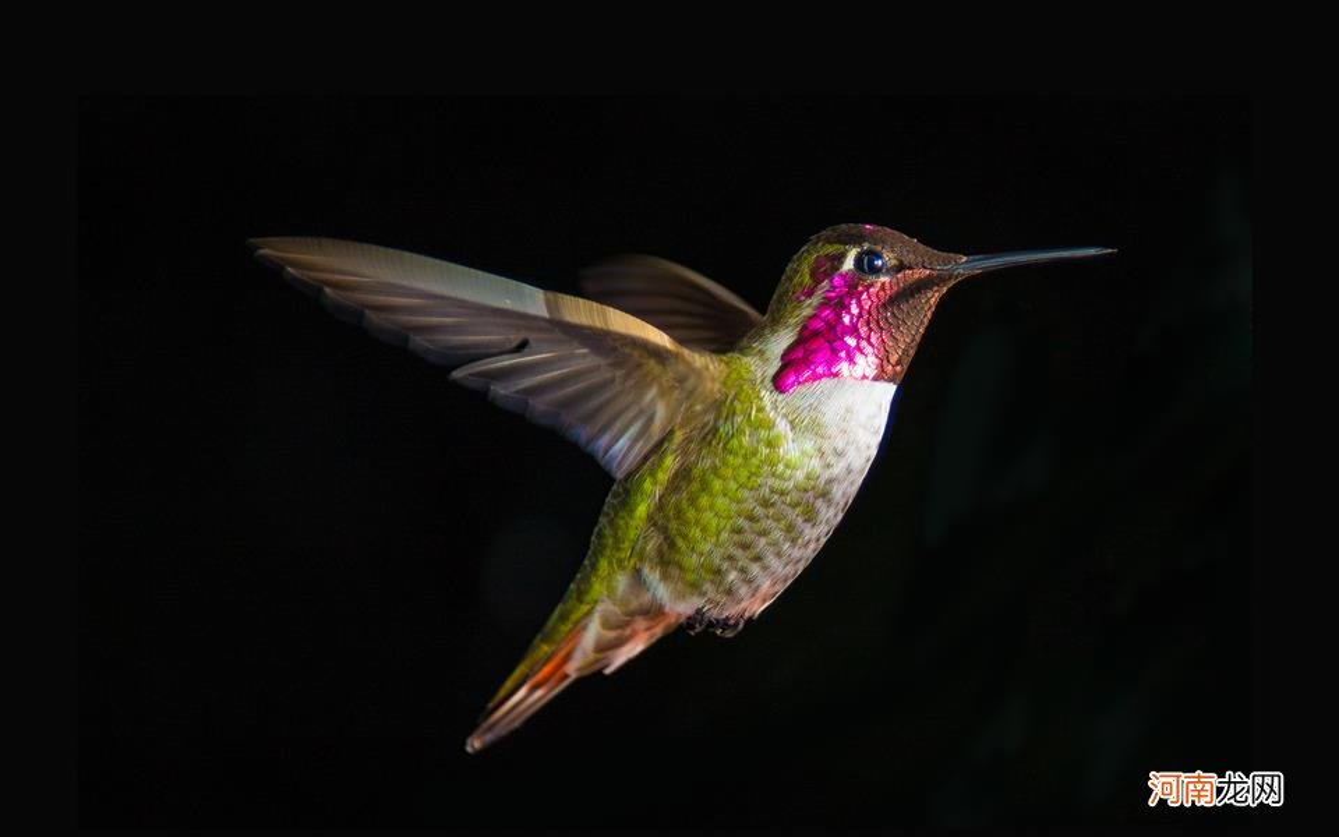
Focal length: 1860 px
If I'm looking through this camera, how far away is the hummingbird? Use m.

0.204

